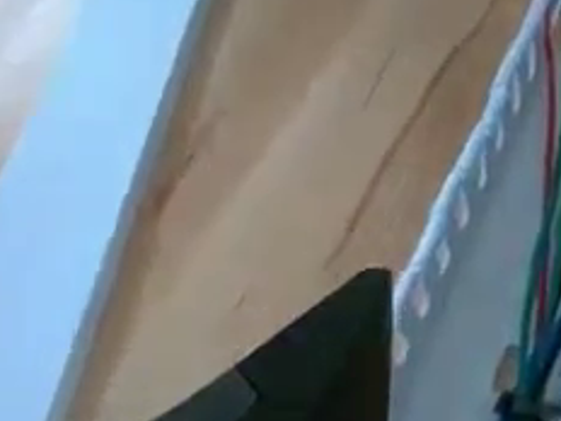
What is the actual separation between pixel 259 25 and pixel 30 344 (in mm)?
138

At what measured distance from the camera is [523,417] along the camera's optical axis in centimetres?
20.9

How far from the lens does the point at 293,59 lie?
291mm

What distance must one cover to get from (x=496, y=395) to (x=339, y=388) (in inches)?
6.05

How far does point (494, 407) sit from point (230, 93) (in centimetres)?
14.6

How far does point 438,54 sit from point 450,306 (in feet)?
0.315

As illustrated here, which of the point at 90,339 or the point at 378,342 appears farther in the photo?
the point at 90,339

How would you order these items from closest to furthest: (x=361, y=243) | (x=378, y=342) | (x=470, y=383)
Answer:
(x=378, y=342)
(x=470, y=383)
(x=361, y=243)

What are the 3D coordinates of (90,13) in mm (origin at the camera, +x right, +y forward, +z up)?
(-74, 329, 79)

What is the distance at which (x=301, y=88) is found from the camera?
283mm

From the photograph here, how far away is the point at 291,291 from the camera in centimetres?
24.6

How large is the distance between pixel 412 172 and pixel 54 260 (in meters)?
0.119

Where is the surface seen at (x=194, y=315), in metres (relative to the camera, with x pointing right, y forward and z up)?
(-0.025, 0.252, -0.032)

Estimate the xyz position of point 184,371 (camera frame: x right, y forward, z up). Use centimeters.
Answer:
(-2.7, 24.4, -4.7)

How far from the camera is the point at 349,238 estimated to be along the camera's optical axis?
0.819ft

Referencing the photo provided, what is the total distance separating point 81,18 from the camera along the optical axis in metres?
0.329

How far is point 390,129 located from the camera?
10.42 inches

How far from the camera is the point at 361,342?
0.083 meters

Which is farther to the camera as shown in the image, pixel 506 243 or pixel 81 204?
pixel 81 204

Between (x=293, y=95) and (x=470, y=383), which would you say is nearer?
(x=470, y=383)

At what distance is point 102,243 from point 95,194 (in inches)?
0.79

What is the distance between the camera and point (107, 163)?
11.23 inches

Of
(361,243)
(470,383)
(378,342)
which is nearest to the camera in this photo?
(378,342)
